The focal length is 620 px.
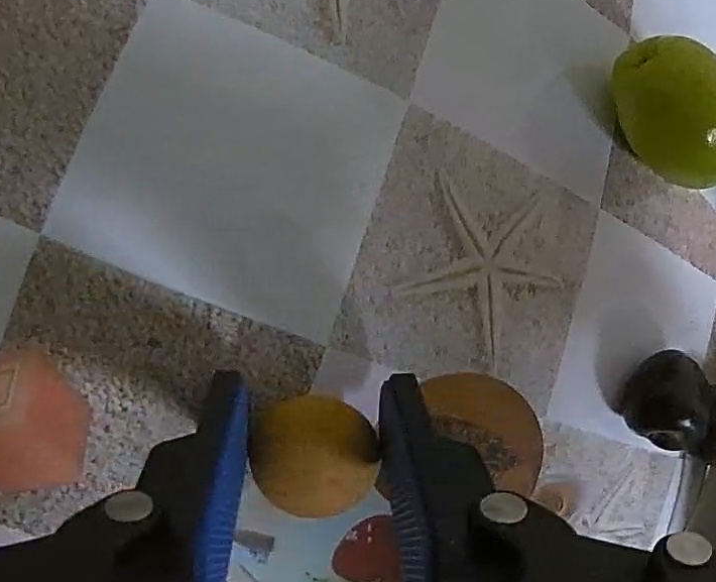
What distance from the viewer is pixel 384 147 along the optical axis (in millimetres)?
142

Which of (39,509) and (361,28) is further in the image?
(361,28)

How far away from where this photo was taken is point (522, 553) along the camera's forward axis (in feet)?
0.240

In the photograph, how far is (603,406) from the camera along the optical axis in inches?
6.66

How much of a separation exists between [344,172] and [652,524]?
0.500ft

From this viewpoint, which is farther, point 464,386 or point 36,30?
point 464,386

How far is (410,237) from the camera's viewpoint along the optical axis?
0.476 ft

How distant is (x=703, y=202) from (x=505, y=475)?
114 millimetres

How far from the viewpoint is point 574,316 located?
0.164 meters

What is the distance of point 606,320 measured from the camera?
169 millimetres

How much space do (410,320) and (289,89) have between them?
0.197 ft

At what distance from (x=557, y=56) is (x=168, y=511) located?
15.2 centimetres

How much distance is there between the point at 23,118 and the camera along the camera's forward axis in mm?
111

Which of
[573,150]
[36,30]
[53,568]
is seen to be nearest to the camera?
[53,568]

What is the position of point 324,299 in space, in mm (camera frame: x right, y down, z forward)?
(-7, 2, 137)

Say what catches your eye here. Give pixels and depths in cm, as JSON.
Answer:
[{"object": "small brown fruit", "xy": [313, 456], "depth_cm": 11.8}]

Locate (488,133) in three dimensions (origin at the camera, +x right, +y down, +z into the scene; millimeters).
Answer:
(34, -40, 153)

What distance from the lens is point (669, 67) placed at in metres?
0.141
